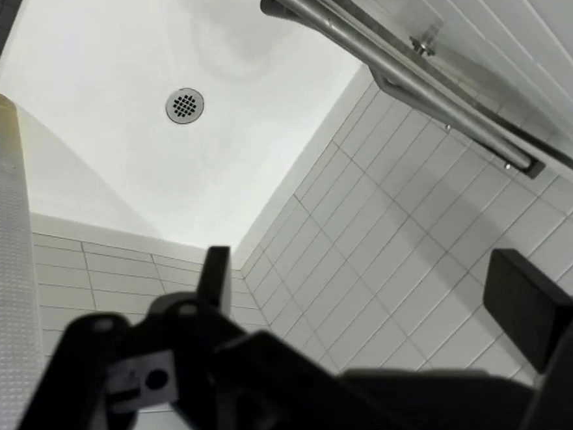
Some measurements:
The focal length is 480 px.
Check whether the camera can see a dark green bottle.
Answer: no
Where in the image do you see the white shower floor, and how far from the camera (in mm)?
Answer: (116,111), 1330 millimeters
